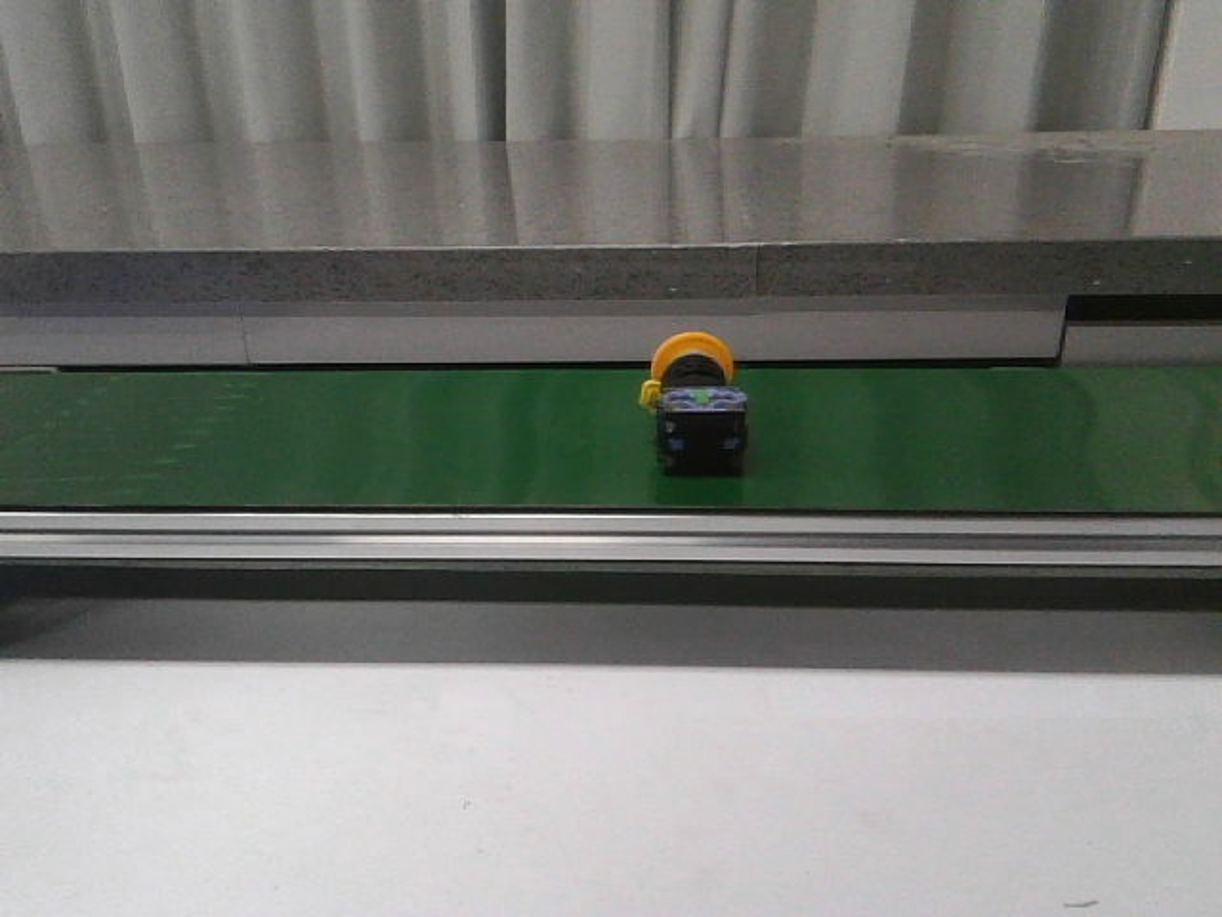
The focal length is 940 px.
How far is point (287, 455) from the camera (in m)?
0.401
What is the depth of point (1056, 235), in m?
0.634
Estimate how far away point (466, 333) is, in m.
0.692
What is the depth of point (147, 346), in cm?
70.6
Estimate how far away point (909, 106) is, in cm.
121.5
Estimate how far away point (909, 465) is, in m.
0.383
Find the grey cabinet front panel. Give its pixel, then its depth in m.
(1180, 331), 0.671 m
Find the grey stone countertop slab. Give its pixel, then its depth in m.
(195, 222), 1.315 m
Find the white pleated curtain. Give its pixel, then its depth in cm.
(75, 73), 126.1 cm
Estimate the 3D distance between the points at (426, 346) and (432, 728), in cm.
40.1
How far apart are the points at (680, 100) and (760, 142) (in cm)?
11.7
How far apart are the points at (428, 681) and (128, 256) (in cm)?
45.6
